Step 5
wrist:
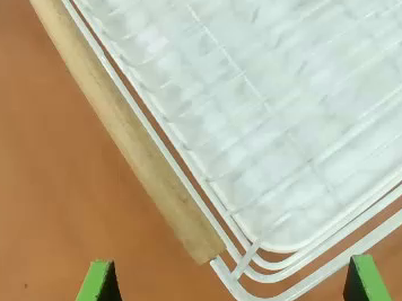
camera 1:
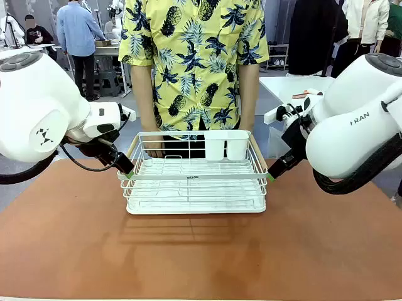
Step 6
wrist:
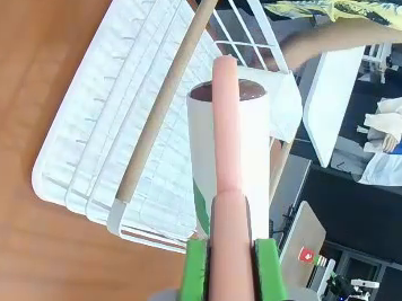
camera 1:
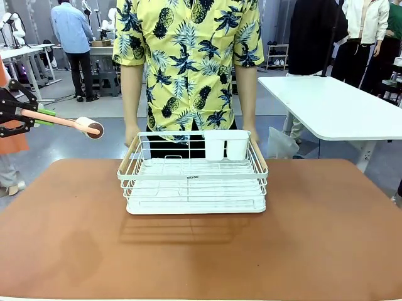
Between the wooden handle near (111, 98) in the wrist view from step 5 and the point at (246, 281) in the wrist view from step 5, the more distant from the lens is the point at (246, 281) in the wrist view from step 5.
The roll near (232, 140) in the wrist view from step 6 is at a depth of 167 millimetres.
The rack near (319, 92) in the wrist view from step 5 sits 286 millimetres from the camera.
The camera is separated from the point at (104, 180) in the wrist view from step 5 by 312 millimetres.
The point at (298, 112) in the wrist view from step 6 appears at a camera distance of 696 millimetres.
